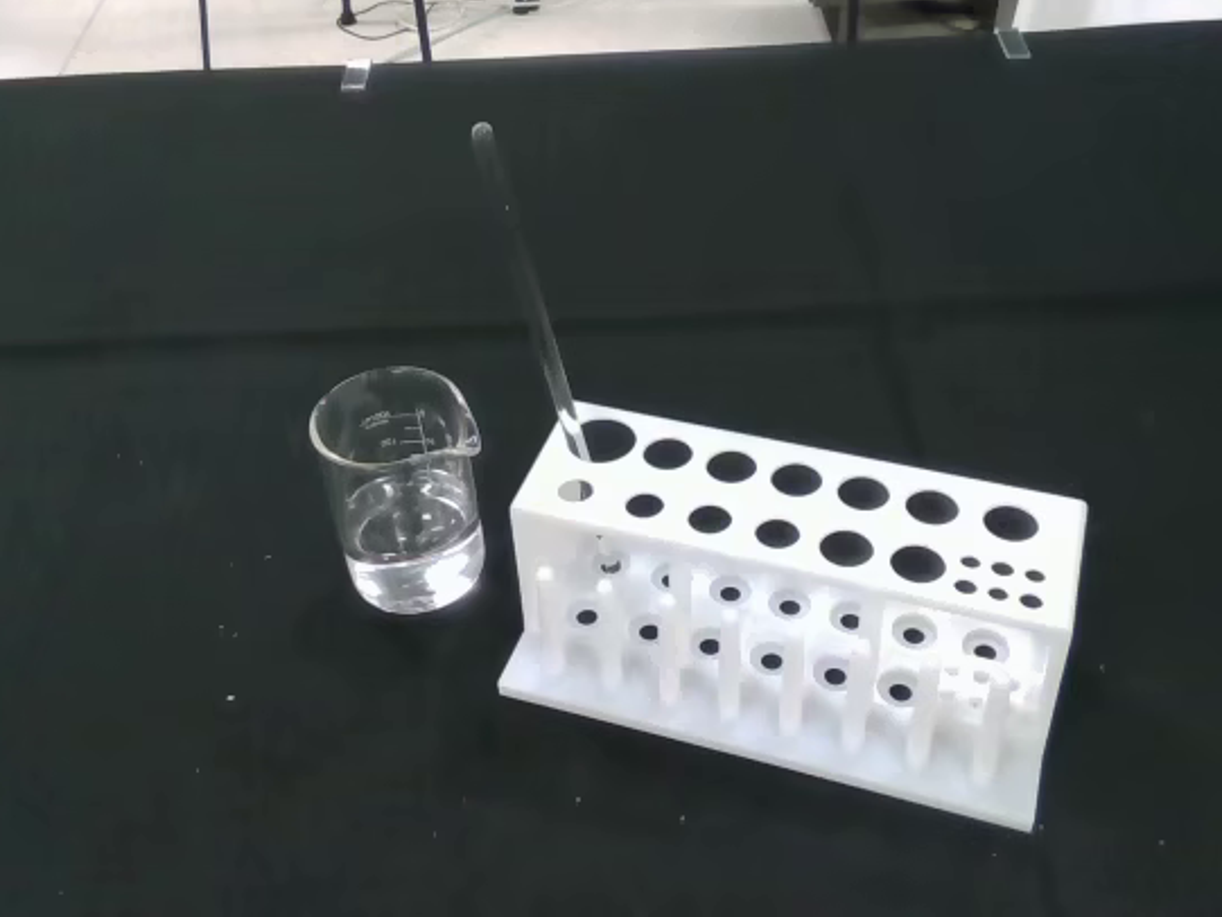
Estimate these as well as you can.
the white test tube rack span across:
0.132 m.
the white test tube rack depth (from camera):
0.560 m.
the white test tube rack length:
0.227 m.
